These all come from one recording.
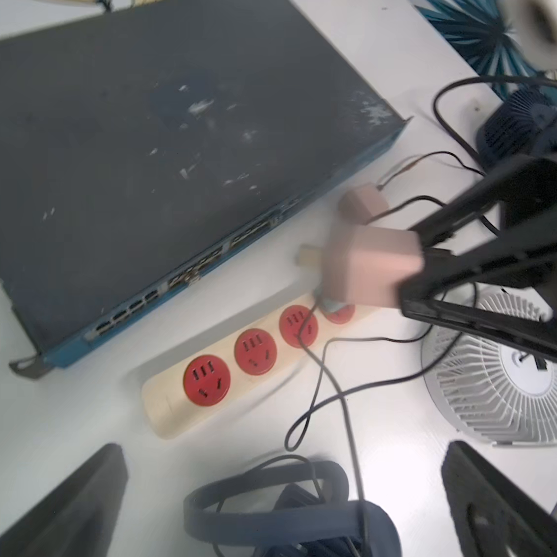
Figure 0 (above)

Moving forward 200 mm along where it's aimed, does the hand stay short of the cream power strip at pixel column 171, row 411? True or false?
False
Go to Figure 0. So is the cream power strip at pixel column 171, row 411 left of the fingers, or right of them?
Left
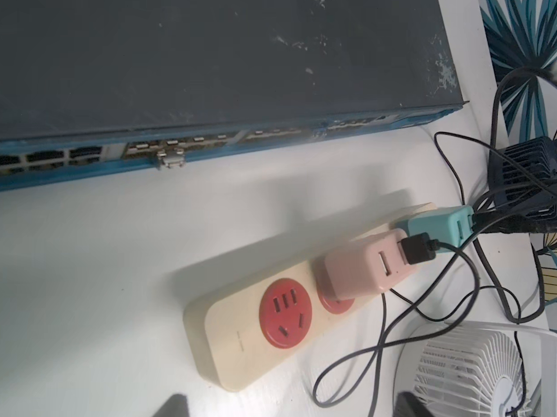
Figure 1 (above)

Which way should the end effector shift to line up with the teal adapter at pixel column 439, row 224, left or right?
Right
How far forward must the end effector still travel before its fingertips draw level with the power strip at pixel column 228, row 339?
Approx. 52 mm
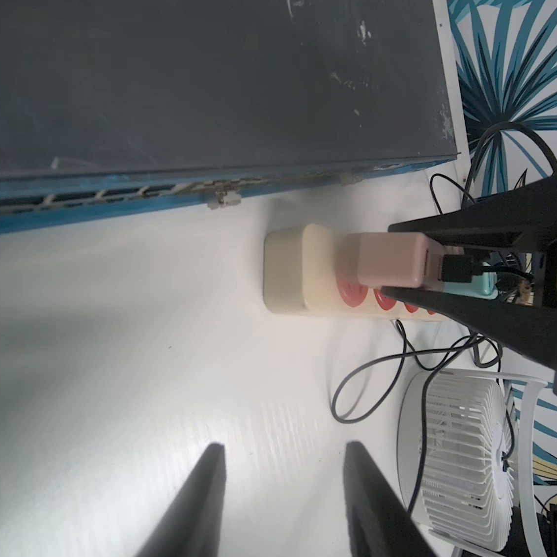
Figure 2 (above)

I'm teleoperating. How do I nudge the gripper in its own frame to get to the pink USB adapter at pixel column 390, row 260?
54 mm to the right, then 17 mm up, then 87 mm forward
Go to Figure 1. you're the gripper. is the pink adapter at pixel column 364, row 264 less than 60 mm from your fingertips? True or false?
False
